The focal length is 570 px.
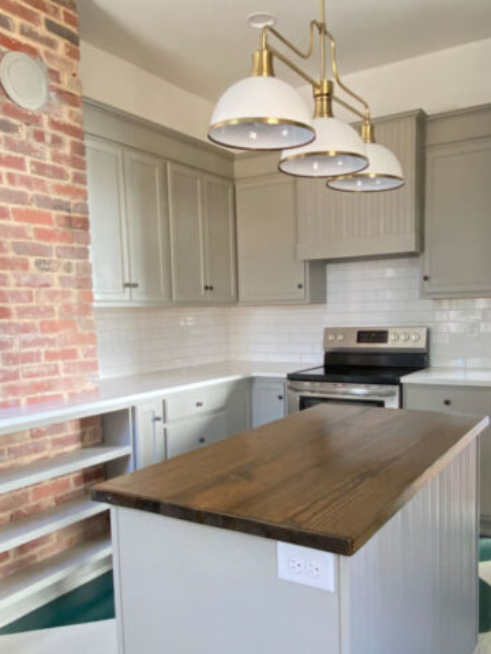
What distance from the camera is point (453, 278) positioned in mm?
3426

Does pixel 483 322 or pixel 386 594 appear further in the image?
pixel 483 322

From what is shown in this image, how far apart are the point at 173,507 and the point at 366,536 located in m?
0.42

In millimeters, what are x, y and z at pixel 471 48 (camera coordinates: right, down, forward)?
(1417, -1713, 3665)

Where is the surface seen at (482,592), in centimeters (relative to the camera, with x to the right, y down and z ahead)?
(110, 124, 251)

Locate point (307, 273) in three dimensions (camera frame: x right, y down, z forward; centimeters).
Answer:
(44, -35, 403)

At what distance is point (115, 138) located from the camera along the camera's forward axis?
11.1 feet

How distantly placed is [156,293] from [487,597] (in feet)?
8.09

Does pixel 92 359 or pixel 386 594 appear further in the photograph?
pixel 92 359

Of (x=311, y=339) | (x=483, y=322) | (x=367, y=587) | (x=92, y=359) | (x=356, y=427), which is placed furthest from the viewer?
(x=311, y=339)

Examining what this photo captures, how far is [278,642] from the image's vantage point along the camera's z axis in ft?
3.70

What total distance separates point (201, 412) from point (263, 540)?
91.5 inches

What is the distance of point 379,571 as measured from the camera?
119 centimetres

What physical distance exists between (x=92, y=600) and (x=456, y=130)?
10.6ft

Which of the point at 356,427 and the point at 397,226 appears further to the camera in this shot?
the point at 397,226

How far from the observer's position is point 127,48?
365cm

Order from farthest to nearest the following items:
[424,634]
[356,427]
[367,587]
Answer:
[356,427] → [424,634] → [367,587]

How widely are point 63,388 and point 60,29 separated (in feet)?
5.74

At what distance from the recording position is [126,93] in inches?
150

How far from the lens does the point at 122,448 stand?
9.60 feet

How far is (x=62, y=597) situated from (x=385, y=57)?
3.74 m

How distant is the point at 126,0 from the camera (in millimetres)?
3112

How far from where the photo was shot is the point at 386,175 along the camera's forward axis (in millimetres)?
2005
